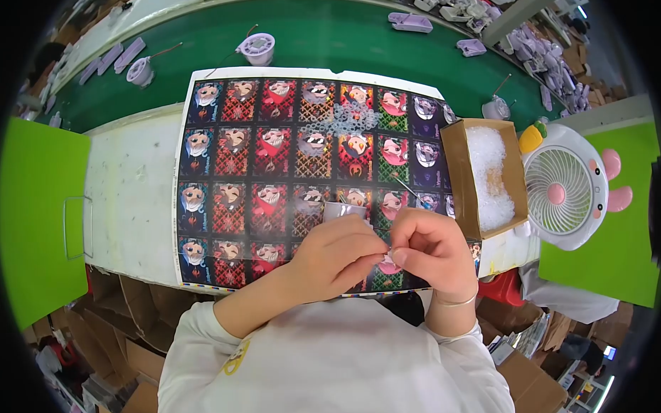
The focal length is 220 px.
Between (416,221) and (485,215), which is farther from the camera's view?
(485,215)

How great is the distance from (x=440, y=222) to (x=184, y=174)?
14.69 inches

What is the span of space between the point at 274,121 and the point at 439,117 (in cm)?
30.1

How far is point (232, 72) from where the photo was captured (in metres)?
0.308

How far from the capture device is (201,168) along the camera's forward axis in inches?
12.26

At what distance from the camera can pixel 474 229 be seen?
0.312m

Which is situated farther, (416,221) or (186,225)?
(186,225)

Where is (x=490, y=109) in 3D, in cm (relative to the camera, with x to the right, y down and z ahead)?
(35.9, -22.0, 35.8)

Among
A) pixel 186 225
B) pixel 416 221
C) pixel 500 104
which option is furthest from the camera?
pixel 500 104

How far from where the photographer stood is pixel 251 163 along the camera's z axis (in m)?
0.325

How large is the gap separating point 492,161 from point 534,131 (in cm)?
12.3

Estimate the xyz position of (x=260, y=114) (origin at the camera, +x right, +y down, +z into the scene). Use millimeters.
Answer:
(-115, -152, 324)

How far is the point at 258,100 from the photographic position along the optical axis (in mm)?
321

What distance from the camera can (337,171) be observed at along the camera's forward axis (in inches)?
13.36

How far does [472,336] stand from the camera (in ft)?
0.858

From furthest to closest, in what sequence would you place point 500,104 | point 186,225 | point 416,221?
point 500,104 → point 186,225 → point 416,221

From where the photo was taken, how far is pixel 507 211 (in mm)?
335

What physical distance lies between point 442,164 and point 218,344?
47.2cm

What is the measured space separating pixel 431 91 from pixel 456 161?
14.6 cm

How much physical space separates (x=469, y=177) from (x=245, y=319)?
0.389 meters

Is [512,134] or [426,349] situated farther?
[512,134]

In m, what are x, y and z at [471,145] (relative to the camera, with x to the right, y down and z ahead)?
(0.252, -0.110, 0.322)

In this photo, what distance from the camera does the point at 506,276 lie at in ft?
2.359
